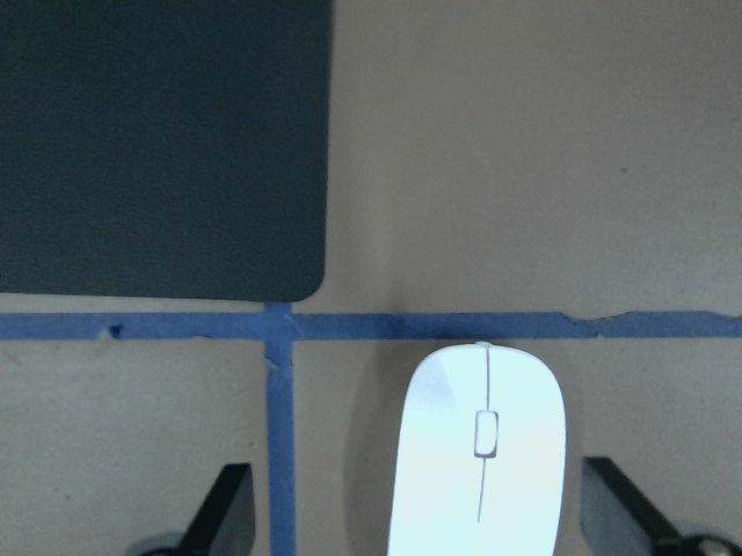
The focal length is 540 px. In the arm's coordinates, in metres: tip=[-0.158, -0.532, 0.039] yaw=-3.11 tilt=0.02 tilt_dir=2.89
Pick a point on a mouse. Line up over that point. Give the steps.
Mouse: at (482, 429)
Spot straight below the gripper: (407, 441)
Offset right in the picture ~ 0.025 m
Offset up in the picture ~ 0.003 m
Picture right, in the arm's axes = (cos(yaw), sin(yaw)) = (cos(-3.11), sin(-3.11)) = (-1.000, -0.032)
Picture up, in the arm's axes = (-sin(yaw), cos(yaw)) = (0.032, -1.000)
Move = offset right * picture right + offset up * picture up = 0.025 * (-1.000, -0.032) + 0.003 * (0.032, -1.000) = (-0.025, -0.004) m
Target = tip + move = (-0.158, -0.532) + (-0.025, -0.004) = (-0.183, -0.536) m
Length of the move = sqrt((-0.025)**2 + (-0.004)**2) = 0.025 m
Lined up before the move (within 0.02 m)? 0.025 >= 0.02, so no
